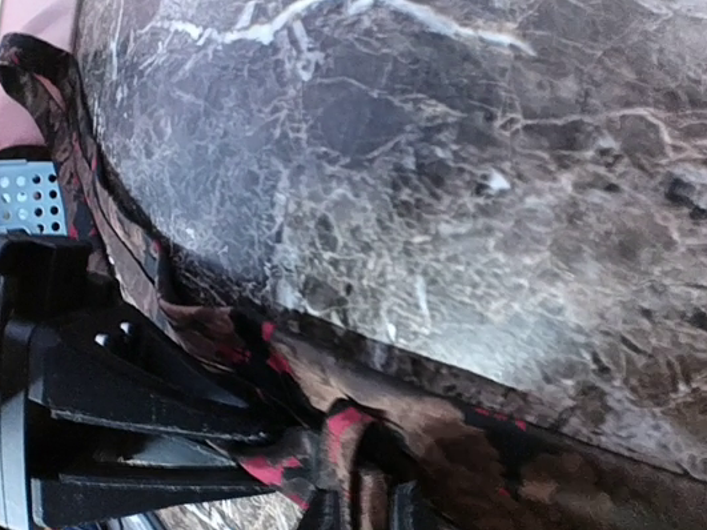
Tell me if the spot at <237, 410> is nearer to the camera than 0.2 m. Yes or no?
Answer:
yes
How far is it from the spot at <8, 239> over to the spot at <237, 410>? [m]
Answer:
0.083 m
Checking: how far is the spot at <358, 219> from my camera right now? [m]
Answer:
0.112 m
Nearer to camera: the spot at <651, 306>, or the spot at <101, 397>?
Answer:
the spot at <651, 306>
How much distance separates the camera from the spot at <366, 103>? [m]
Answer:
0.105 m
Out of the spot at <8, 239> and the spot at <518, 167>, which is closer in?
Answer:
the spot at <518, 167>
